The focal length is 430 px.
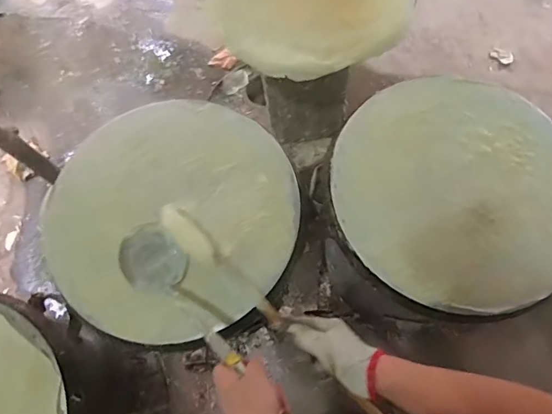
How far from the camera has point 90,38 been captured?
1887mm

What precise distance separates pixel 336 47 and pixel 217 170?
0.321 m

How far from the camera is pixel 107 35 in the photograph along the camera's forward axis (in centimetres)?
188.6

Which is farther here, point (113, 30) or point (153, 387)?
point (113, 30)

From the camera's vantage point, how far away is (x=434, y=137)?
690 mm

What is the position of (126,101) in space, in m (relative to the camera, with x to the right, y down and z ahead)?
(-0.613, -0.433, 1.739)

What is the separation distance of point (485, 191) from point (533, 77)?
134.3 cm

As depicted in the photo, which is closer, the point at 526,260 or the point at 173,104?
the point at 526,260

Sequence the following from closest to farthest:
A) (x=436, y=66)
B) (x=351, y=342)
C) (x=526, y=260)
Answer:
(x=351, y=342) → (x=526, y=260) → (x=436, y=66)

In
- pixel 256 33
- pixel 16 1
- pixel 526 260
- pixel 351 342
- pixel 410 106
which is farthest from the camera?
pixel 16 1

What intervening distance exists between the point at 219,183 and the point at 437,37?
1.432 m

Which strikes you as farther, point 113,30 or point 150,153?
point 113,30

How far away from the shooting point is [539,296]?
599 mm

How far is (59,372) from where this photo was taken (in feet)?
1.990

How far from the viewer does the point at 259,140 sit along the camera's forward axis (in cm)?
69.5

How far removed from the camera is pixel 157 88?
1702mm

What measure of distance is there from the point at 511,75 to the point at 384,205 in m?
1.403

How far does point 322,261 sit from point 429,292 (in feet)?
1.767

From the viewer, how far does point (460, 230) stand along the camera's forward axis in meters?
0.650

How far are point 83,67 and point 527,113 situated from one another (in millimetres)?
1732

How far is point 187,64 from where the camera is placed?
70.54 inches

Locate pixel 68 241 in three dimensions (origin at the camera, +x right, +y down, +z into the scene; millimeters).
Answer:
(-307, 51, 634)

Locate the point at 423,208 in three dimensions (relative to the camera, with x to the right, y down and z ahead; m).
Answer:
(0.231, 0.002, 0.669)
